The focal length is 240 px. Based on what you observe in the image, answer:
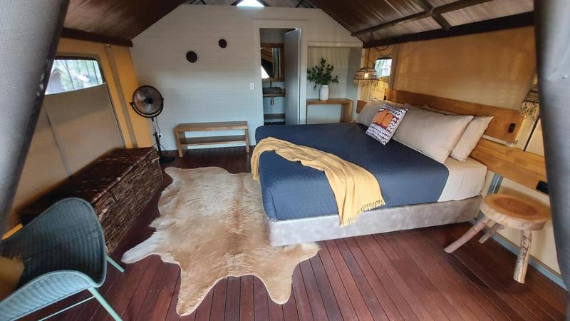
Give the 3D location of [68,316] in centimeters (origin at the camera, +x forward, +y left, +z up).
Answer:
(148, 134, -97)

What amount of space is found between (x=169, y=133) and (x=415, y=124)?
3.80 metres

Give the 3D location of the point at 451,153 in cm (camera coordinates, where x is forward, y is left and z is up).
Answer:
(219, -153, 7)

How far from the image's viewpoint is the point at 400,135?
8.26ft

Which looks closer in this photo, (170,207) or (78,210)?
(78,210)

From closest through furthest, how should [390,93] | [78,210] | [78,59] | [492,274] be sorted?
1. [78,210]
2. [492,274]
3. [78,59]
4. [390,93]

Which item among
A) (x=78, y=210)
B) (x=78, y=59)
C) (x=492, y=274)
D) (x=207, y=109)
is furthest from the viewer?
(x=207, y=109)

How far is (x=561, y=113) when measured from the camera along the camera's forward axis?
1.54 feet

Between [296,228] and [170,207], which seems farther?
[170,207]

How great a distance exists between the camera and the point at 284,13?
3.80 m

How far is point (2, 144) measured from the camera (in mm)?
415

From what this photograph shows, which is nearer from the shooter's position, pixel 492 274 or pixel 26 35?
pixel 26 35

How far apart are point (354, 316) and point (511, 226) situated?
119cm

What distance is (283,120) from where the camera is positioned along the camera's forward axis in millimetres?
6066

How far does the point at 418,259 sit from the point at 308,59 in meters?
4.14

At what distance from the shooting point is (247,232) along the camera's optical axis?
220cm

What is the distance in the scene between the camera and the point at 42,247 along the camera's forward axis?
4.34ft

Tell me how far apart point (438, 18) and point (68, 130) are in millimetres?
3641

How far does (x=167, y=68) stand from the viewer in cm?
383

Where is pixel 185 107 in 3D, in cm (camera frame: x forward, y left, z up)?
(409, 171, 91)

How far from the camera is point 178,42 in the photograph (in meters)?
3.73

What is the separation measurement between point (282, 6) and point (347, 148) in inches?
124

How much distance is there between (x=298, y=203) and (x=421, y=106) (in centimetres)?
211
